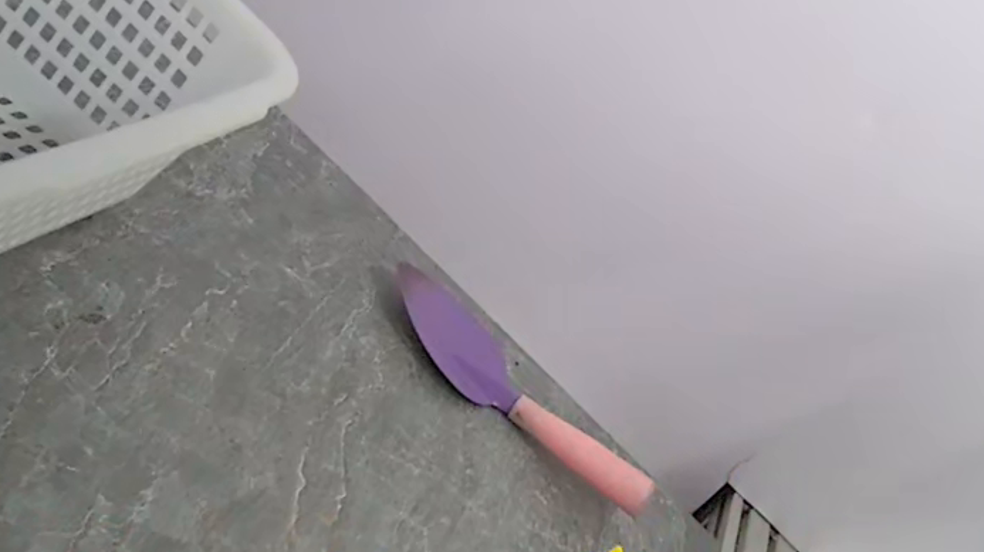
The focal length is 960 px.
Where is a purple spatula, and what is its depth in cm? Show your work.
Location: (462, 345)
Opposite edges: (402, 293), (638, 513)
Size in pixels = √((638 − 402)² + (513 − 293)²) = 323 px
Physical size ≈ 19.5 cm
Distance from the camera = focal length × physical size ÷ size in pixels = 960 × 19.5 ÷ 323 = 58.0 cm
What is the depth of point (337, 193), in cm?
64.2
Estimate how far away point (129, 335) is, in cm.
44.5
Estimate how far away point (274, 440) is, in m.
0.464
